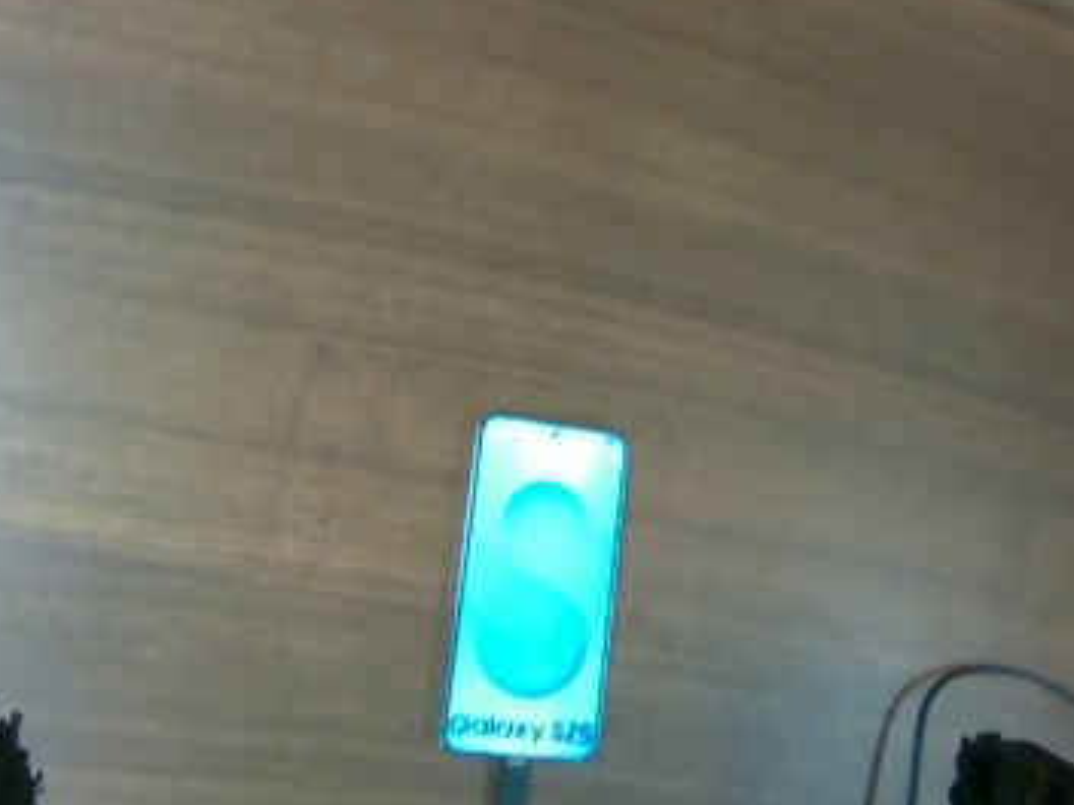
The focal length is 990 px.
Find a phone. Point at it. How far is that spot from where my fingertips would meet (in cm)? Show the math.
Where the fingertips would meet: pixel (505, 784), depth ≈ 9.5 cm
Phone: pixel (550, 468), depth ≈ 44.2 cm
Ahead = object depth - fingertip depth = 44.2 - 9.5 = 34.7 cm
Right of the fingertips ≈ 1.7 cm
Down from the fingertips ≈ -1.9 cm
Straight-line distance = √(ahead² + right² + down²) = √(34.7² + 1.7² + (-1.9)²) = 34.8 cm
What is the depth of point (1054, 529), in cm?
52.7
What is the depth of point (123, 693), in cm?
39.1
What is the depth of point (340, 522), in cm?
42.2
